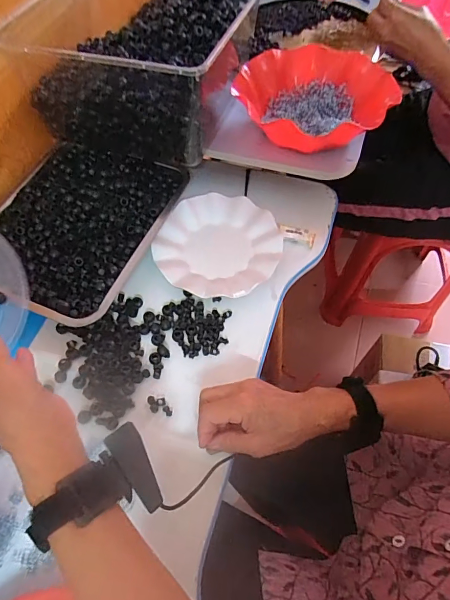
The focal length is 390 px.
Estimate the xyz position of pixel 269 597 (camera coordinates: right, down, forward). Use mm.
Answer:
(48, 334, 425)

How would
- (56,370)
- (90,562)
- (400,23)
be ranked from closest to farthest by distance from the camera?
1. (90,562)
2. (56,370)
3. (400,23)

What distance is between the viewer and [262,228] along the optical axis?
0.586 m

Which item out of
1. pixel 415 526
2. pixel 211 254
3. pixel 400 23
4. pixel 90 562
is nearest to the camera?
pixel 90 562

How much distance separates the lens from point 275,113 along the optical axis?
2.079ft

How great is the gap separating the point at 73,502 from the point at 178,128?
0.458 meters

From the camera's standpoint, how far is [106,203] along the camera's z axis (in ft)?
1.848

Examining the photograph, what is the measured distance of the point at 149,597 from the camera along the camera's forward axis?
0.245m

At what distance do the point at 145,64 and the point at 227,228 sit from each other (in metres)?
0.239

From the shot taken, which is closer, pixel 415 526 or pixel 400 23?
pixel 415 526

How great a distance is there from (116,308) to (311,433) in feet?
0.987

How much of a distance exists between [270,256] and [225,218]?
0.335 feet

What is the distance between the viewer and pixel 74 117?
55.4 cm

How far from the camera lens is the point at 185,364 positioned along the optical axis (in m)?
0.491

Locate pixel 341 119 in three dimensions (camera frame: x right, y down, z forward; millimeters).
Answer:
(172, -270, 610)

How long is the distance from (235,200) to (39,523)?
1.602 ft

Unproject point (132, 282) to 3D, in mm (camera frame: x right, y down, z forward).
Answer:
(-131, -23, 543)

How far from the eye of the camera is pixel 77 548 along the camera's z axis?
0.831 ft

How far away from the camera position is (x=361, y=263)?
1117mm

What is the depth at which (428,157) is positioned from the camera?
2.565 ft

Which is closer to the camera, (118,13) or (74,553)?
(74,553)

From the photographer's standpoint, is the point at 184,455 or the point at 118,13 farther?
the point at 118,13

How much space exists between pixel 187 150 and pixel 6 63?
27.5cm
